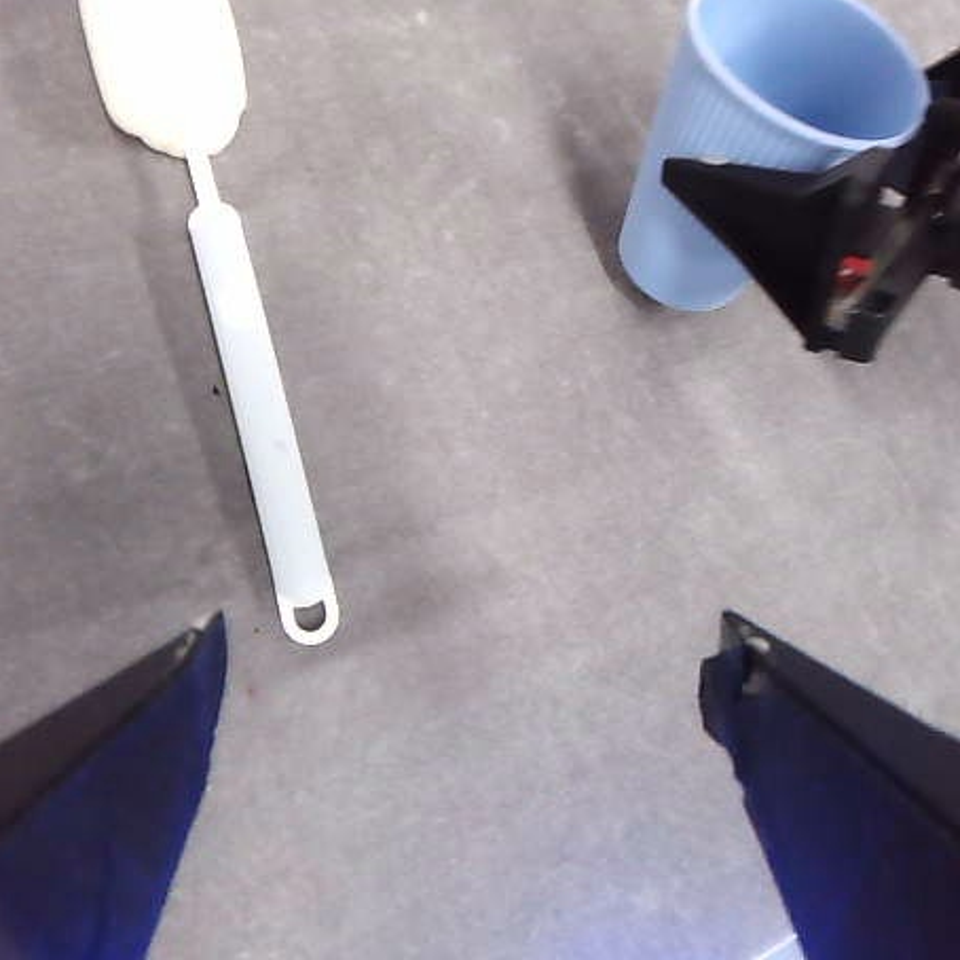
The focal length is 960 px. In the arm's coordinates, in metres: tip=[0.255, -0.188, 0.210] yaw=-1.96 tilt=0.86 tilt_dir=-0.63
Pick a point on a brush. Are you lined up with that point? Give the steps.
Brush: pixel (254, 402)
Going straight down, the gripper lands at: (304, 818)
Error right in the picture ≈ -0.030 m
Error up in the picture ≈ 0.134 m
Picture right, in the arm's axes = (cos(yaw), sin(yaw)) = (cos(-1.96), sin(-1.96)) = (-0.379, -0.925)
Picture up, in the arm's axes = (-sin(yaw), cos(yaw)) = (0.925, -0.379)
Move = error right * picture right + error up * picture up = -0.030 * (-0.379, -0.925) + 0.134 * (0.925, -0.379) = (0.135, -0.023) m
Target = tip + move = (0.255, -0.188) + (0.135, -0.023) = (0.390, -0.211) m
Length of the move = sqrt(0.135^2 + (-0.023)^2) = 0.137 m
Lined up (within 0.02 m)? 0.137 >= 0.02, so no
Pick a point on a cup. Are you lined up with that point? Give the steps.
Cup: pixel (772, 115)
Going straight down, the gripper lands at: (304, 818)
Error right in the picture ≈ 0.118 m
Error up in the picture ≈ 0.197 m
Picture right, in the arm's axes = (cos(yaw), sin(yaw)) = (cos(-1.96), sin(-1.96)) = (-0.379, -0.925)
Picture up, in the arm's axes = (-sin(yaw), cos(yaw)) = (0.925, -0.379)
Move = error right * picture right + error up * picture up = 0.118 * (-0.379, -0.925) + 0.197 * (0.925, -0.379) = (0.138, -0.184) m
Target = tip + move = (0.255, -0.188) + (0.138, -0.184) = (0.393, -0.372) m
Length of the move = sqrt(0.138^2 + (-0.184)^2) = 0.230 m
Lined up (within 0.02 m)? 0.230 >= 0.02, so no
